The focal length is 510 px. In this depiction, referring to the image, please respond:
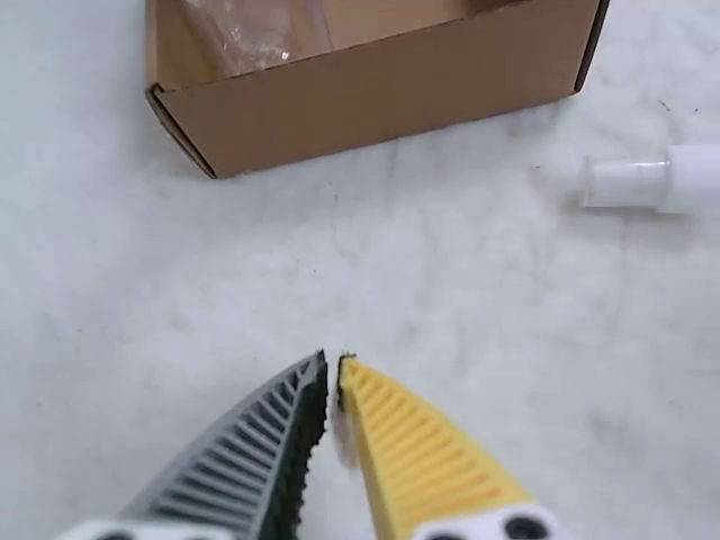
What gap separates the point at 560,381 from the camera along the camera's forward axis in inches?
6.44

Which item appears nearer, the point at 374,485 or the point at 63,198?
the point at 374,485

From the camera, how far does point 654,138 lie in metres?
0.194

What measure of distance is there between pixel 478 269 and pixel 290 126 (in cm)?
9.0

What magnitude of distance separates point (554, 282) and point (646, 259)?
3.2 cm

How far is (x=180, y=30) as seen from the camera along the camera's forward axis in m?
0.203

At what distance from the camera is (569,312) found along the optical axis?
17.2 centimetres

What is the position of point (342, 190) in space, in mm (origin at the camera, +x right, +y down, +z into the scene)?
(-8, -33, 207)

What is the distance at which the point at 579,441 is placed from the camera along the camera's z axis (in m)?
0.156

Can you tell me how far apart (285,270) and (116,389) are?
0.075m

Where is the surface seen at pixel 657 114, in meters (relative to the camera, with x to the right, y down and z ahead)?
(0.115, -0.062, 0.198)

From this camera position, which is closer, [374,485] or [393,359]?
[374,485]

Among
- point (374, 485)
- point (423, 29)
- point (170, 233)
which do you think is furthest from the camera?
point (170, 233)

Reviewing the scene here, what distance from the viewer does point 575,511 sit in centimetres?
14.8

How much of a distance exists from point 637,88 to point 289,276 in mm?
158

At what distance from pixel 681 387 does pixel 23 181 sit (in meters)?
0.279

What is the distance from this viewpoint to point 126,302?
0.201 metres

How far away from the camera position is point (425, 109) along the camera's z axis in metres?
0.199

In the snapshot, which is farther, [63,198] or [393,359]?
[63,198]

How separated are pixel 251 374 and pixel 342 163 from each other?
9.3 centimetres

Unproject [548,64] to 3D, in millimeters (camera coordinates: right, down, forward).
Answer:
(69, -76, 187)

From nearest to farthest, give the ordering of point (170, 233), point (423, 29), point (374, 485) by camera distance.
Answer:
point (374, 485), point (423, 29), point (170, 233)

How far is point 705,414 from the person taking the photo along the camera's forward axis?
15.3cm
